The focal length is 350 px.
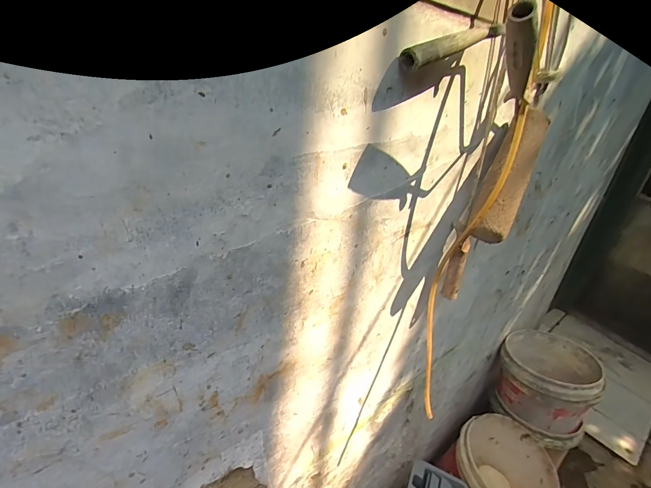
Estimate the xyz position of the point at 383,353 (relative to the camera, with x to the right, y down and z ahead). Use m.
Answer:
(0.118, 0.223, 0.716)

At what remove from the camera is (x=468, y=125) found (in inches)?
21.79

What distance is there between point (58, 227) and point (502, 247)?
3.150ft

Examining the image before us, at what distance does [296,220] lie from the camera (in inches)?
15.52

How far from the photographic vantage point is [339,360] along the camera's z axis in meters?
0.605

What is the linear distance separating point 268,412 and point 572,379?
148.9 cm

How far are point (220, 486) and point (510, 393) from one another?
1.249 m

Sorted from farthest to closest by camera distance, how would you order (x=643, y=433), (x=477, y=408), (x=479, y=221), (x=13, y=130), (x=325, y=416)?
(x=643, y=433) > (x=477, y=408) > (x=325, y=416) > (x=479, y=221) > (x=13, y=130)

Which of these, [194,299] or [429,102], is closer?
[194,299]

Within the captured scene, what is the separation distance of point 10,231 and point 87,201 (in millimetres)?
47

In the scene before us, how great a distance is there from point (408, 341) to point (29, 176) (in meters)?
0.716

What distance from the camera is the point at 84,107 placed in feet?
0.748

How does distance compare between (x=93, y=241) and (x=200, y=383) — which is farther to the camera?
(x=200, y=383)

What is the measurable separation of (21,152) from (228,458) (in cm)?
47.3

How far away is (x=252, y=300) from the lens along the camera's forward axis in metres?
0.404

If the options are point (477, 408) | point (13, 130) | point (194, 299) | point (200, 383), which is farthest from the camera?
point (477, 408)

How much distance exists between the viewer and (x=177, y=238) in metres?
0.309

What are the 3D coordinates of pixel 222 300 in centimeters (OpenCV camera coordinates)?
(-11.0, 6.0, 37.6)

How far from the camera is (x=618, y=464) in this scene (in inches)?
70.86

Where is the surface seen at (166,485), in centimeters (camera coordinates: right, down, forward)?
(-20.2, 30.8, 45.0)

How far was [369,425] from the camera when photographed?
0.833 m

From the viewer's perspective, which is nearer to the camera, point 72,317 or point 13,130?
point 13,130

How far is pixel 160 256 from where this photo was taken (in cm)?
30.6
